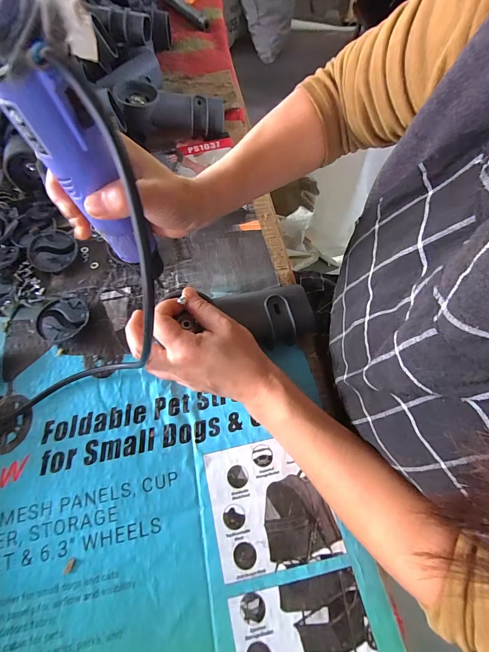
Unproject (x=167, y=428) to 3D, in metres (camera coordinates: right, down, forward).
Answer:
(-0.079, 0.102, 0.290)

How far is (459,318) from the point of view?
0.121 meters

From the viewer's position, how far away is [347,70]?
0.251m

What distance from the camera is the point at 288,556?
250mm

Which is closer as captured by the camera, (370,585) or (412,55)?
(412,55)

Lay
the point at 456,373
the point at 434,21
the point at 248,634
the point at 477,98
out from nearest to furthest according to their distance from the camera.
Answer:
the point at 456,373 < the point at 477,98 < the point at 434,21 < the point at 248,634

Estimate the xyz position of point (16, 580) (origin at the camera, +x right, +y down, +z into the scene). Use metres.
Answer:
(-0.191, 0.212, 0.233)

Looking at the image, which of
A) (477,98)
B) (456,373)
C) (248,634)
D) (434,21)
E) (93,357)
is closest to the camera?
(456,373)

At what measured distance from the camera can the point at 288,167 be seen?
0.959ft

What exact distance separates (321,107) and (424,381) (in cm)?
25.4

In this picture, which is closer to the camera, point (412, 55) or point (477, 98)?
point (477, 98)

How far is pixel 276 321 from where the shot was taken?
313 millimetres

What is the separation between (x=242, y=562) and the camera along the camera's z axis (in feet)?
0.812

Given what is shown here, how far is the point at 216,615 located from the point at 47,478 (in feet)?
0.610

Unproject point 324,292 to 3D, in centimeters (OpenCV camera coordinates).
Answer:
(13.1, -5.7, 50.9)

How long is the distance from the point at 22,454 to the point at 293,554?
0.867 feet

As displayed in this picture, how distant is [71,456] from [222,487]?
14.7 centimetres

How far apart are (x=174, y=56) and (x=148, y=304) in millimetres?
654

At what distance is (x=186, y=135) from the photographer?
1.536ft

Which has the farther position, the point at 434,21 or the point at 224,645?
the point at 224,645

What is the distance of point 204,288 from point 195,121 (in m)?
0.287

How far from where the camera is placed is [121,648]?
0.221 meters

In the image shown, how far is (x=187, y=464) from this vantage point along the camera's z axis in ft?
0.912
